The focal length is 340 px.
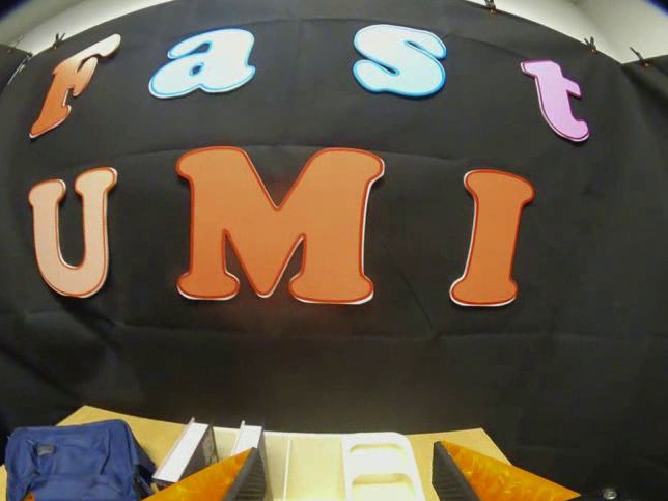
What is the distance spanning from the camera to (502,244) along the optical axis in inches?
24.56

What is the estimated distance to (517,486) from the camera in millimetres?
73

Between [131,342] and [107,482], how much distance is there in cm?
33.9

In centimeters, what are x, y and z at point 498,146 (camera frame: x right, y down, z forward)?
(34.3, -26.6, 61.5)

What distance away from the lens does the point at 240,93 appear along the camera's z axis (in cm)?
56.5

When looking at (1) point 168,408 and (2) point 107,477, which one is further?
(1) point 168,408

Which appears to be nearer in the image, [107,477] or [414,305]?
[107,477]

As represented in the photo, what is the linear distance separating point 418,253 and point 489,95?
1.482ft

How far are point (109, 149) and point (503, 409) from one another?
1.124 m

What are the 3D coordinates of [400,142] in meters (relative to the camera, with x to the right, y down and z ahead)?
(0.125, -0.237, 0.594)

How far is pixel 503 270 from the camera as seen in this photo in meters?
0.629

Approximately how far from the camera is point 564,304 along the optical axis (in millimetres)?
658

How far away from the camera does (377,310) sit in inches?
24.05

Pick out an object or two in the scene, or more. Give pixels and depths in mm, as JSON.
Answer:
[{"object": "schoolbag", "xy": [77, 470], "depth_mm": 299}, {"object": "books", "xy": [186, 454], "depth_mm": 278}]

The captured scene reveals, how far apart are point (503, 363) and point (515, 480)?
684 mm

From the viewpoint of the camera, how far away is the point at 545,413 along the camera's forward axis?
0.672m

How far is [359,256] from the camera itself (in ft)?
1.950
